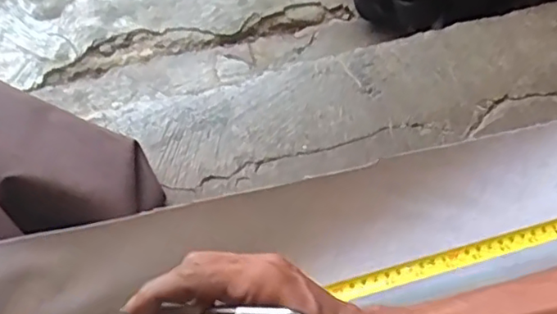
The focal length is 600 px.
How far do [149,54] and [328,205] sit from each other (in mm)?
418

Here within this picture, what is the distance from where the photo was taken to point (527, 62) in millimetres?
599

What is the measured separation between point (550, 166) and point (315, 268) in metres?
0.236

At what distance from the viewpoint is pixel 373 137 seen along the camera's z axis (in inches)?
22.30

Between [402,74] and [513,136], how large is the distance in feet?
0.429

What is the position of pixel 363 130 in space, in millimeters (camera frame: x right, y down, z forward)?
(81, -24, 570)

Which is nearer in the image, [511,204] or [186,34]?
[511,204]

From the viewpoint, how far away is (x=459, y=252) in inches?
18.82

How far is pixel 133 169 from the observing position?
515 millimetres

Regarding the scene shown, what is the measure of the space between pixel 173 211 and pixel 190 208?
0.013m

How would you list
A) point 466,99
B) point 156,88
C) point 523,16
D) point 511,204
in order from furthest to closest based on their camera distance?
point 156,88 > point 523,16 > point 466,99 > point 511,204

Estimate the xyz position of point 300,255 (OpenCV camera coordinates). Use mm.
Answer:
(19, 82, 493)

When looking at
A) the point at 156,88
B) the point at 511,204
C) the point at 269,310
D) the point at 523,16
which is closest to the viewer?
the point at 269,310

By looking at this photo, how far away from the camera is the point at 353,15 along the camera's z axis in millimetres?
820

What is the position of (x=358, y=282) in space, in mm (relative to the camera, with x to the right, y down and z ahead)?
(65, 102, 475)

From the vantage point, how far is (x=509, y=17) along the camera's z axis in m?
0.644

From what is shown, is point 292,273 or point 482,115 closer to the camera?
point 292,273

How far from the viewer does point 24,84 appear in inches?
31.37

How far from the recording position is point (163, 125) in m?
0.591

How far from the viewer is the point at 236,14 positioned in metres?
0.837

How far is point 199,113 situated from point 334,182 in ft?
0.547

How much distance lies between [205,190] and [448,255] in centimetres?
22.0

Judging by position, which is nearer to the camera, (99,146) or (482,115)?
(99,146)
